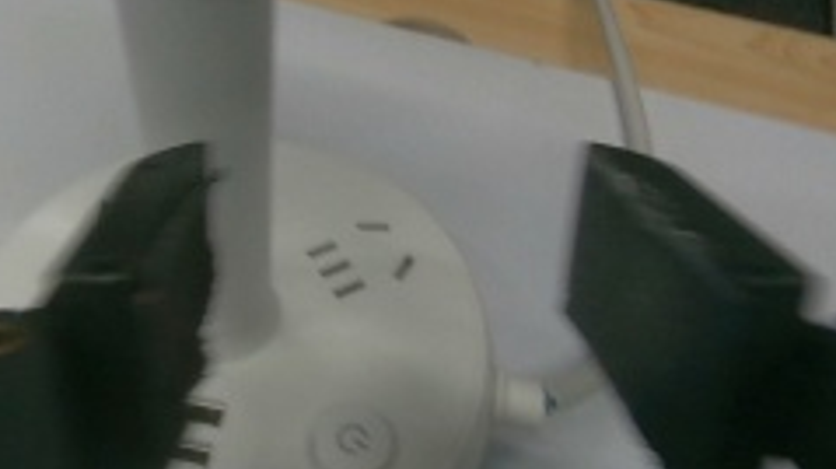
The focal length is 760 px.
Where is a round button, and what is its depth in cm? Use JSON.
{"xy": [351, 439], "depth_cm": 14.9}
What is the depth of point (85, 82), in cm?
26.9
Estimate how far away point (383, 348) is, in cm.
16.4
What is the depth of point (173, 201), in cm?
7.6
